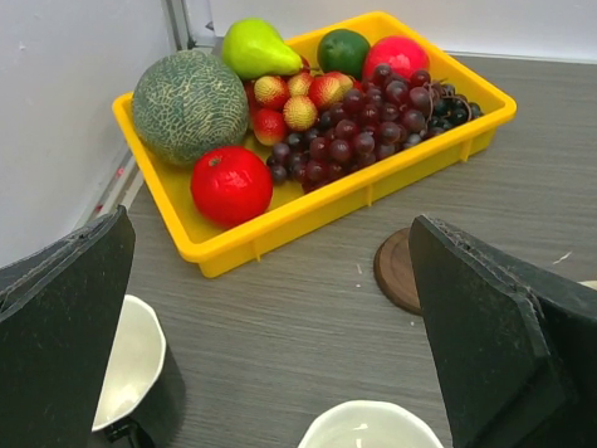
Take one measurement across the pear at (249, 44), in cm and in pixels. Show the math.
True size ≈ 7.4 cm
Edges: (231, 26), (280, 75)
Apparent size = √((280 − 231)² + (75 − 26)²) = 69 px
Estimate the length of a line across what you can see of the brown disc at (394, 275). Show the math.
True size ≈ 6.6 cm
Edges: (389, 237), (400, 308)
Apparent size = √((400 − 389)² + (308 − 237)²) = 72 px
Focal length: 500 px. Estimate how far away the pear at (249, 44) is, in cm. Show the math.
Distance from the camera = focal length × true size ÷ apparent size = 500 × 7.4 ÷ 69 = 53.6 cm
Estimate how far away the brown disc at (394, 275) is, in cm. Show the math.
Distance from the camera = focal length × true size ÷ apparent size = 500 × 6.6 ÷ 72 = 45.8 cm
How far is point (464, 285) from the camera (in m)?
0.109
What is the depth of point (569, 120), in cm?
57.5
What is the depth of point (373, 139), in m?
0.452
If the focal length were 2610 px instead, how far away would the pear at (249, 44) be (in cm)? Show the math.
Distance from the camera = focal length × true size ÷ apparent size = 2610 × 7.4 ÷ 69 = 279.9 cm
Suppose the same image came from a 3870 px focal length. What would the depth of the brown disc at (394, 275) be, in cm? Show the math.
Distance from the camera = focal length × true size ÷ apparent size = 3870 × 6.6 ÷ 72 = 354.8 cm
